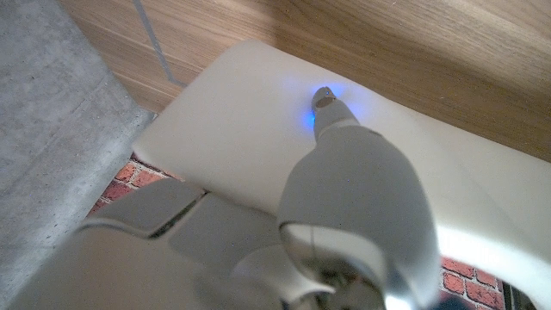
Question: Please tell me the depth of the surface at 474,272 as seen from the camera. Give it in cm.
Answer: 79.9 cm.

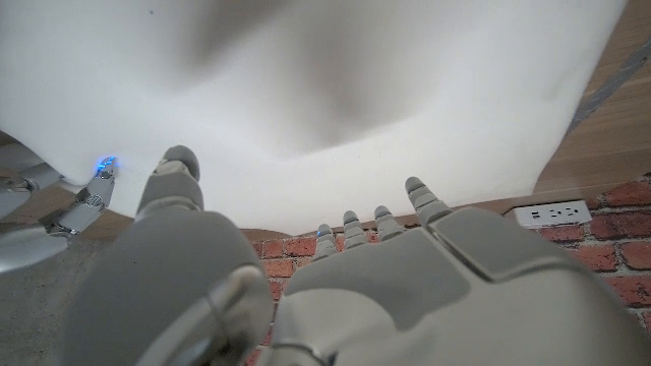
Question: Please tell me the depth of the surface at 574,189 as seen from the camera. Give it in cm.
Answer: 47.5 cm.

